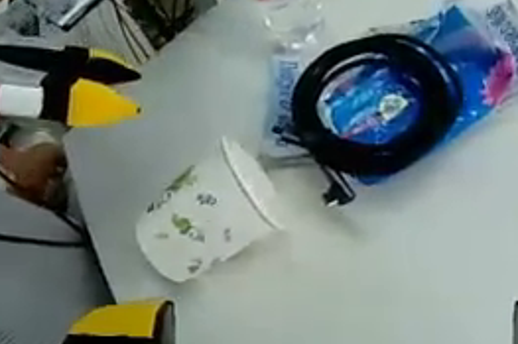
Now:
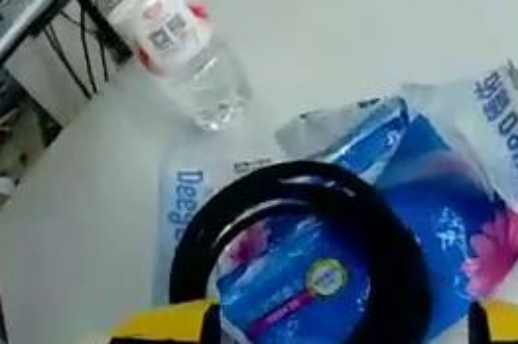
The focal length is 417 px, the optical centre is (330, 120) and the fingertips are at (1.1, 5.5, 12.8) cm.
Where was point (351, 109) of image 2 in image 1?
[405, 25]
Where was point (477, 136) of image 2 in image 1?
[487, 32]
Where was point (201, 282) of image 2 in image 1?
[314, 101]
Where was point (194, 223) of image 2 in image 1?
[308, 68]
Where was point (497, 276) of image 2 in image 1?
[499, 94]
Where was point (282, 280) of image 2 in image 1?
[363, 106]
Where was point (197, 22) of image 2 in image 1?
out of view
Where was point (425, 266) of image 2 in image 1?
[460, 84]
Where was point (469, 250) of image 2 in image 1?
[482, 85]
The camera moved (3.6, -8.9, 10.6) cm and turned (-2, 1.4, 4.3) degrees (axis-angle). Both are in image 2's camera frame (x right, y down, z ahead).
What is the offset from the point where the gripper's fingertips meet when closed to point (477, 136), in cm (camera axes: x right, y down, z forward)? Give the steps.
Match in image 1: (487, 32)
Lens distortion: too large to triangulate
Estimated depth ≈ 18.9 cm
Right of the camera ≈ 7.0 cm
Down from the camera ≈ 0.8 cm
Offset = (right, down, depth) - fingertips = (7.0, 0.8, 18.9) - (1.1, 5.5, 12.8) = (5.9, -4.7, 6.1) cm
Between the fingers? no
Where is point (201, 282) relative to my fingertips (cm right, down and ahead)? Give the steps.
Match in image 1: (314, 101)
Lens distortion: too large to triangulate
Estimated depth ≈ 15.8 cm
Right of the camera ≈ -5.3 cm
Down from the camera ≈ 6.7 cm
Offset = (right, down, depth) - fingertips = (-5.3, 6.7, 15.8) - (1.1, 5.5, 12.8) = (-6.4, 1.2, 3.0) cm
Between the fingers? no
